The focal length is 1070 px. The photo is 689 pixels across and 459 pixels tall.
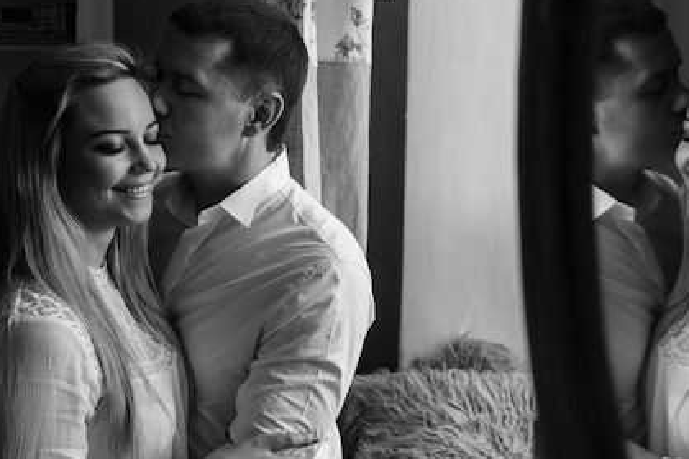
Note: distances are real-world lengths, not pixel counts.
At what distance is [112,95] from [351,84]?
0.84 meters

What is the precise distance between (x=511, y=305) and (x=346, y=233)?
39.1 inches

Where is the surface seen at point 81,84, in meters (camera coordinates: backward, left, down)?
(-1.24, 0.30, -0.17)

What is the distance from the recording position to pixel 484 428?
1789 millimetres

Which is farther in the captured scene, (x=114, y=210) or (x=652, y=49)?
(x=114, y=210)

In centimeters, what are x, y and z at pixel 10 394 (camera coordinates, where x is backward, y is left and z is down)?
(-109, 34, 17)

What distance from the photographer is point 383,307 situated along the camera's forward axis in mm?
2472

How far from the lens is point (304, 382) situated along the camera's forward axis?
1311 millimetres

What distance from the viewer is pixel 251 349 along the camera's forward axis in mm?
1299

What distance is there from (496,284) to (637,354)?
6.67ft

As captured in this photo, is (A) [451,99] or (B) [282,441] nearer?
(B) [282,441]

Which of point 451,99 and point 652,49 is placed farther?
point 451,99

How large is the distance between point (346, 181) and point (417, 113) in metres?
0.29

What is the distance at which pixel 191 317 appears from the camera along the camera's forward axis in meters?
1.31

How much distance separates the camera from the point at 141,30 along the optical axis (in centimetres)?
252

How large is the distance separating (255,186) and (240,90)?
4.9 inches

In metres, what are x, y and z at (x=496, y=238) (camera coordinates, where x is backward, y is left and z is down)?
(-2.30, -0.33, 0.02)

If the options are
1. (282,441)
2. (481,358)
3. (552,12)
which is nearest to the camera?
(552,12)

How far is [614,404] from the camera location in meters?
0.27

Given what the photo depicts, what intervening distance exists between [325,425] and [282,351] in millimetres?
126

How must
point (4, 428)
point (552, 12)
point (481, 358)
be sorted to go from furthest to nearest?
point (481, 358)
point (4, 428)
point (552, 12)

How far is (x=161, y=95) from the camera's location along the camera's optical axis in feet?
4.51

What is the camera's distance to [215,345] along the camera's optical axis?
130 cm
